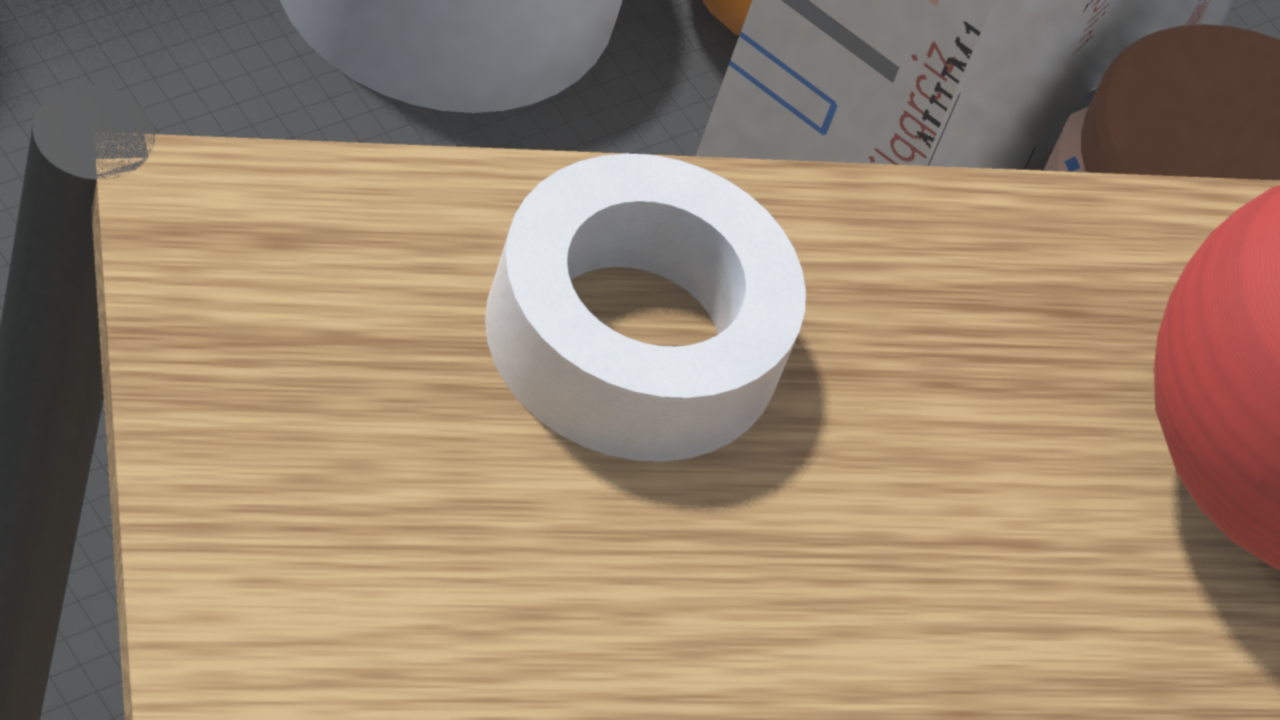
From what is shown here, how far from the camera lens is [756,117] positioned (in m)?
0.924

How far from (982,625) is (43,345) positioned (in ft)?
0.606

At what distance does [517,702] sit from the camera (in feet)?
2.160

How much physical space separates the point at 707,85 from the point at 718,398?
0.424 meters

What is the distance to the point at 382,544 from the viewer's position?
671 millimetres

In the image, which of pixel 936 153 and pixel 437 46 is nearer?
pixel 936 153

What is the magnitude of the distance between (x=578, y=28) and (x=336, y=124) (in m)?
0.069

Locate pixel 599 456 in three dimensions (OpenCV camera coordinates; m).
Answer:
(-0.007, 0.017, 0.692)

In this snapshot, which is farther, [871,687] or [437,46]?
[437,46]

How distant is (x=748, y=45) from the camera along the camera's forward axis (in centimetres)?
91.1

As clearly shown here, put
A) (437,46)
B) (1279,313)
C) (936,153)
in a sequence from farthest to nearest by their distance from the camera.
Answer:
(437,46)
(936,153)
(1279,313)

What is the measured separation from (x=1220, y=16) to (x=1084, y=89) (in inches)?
3.92

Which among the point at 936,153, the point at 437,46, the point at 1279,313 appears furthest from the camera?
the point at 437,46

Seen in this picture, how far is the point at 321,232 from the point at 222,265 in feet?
0.065

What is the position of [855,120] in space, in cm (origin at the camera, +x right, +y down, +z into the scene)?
(4.9, -5.4, 90.3)

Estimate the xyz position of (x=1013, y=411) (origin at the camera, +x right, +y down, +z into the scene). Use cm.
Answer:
(6.7, 0.9, 71.9)

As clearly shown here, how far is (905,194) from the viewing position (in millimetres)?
745

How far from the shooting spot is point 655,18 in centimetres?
111.0

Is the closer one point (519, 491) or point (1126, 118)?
point (519, 491)

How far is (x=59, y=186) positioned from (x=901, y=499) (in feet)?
0.520

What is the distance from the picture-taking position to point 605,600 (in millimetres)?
674

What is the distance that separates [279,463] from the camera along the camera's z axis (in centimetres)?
67.6

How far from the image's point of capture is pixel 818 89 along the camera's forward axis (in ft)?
2.969
